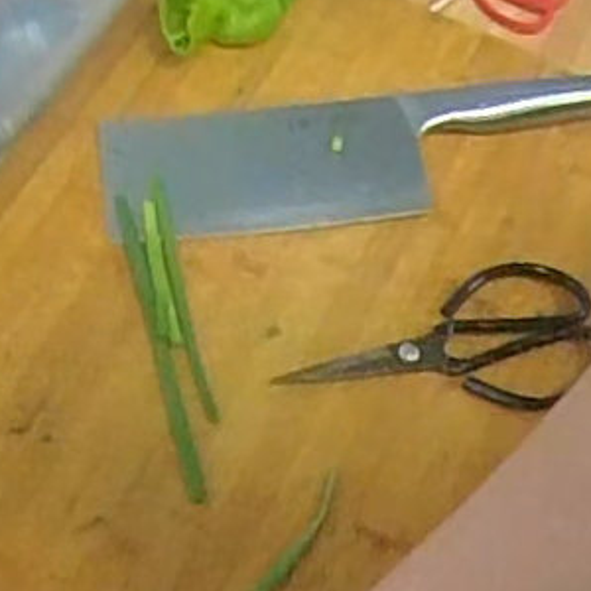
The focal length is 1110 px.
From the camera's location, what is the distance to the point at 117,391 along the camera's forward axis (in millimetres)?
564

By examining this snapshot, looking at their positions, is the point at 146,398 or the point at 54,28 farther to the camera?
the point at 54,28

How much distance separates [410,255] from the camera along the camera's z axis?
2.049ft

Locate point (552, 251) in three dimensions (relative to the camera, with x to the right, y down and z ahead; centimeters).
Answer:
(14.8, -2.5, 65.0)

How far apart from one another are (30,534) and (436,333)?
23.2cm

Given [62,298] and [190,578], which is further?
[62,298]

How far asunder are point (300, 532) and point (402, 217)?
19.6cm

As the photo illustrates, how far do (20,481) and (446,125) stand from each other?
1.049ft

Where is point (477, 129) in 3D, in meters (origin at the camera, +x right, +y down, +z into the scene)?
(0.107, -0.097, 0.665)

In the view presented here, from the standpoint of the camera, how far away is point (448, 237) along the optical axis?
63.5 cm

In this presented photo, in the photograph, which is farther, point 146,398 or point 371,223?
point 371,223

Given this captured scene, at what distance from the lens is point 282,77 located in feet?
2.261

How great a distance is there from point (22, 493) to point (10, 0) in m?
0.454

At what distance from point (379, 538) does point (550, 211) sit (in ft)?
0.764

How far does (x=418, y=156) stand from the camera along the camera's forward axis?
65.6cm

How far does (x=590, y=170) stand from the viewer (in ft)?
2.207

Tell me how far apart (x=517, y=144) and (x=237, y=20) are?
0.597 ft

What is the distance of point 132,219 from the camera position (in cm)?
61.5

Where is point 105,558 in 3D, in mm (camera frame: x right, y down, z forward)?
(-90, 124, 515)

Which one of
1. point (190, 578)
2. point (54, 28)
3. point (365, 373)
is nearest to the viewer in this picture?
point (190, 578)

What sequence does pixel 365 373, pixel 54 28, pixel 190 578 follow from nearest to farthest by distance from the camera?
1. pixel 190 578
2. pixel 365 373
3. pixel 54 28

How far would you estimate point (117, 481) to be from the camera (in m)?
0.535

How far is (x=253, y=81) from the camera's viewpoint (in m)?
0.683
